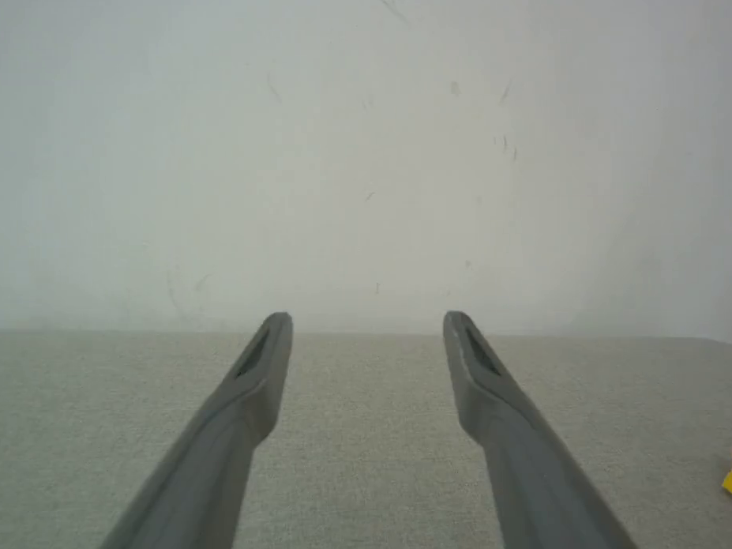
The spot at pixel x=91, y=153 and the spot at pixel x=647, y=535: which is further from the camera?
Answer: The spot at pixel x=91, y=153
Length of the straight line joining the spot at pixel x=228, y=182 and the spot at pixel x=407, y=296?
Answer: 0.280 meters
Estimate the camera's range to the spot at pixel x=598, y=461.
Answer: 0.255 meters
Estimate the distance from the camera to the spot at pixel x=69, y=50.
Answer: 0.401 meters
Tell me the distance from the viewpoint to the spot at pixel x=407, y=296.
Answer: 0.560 meters
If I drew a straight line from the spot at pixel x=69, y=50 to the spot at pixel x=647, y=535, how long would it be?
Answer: 0.638 meters
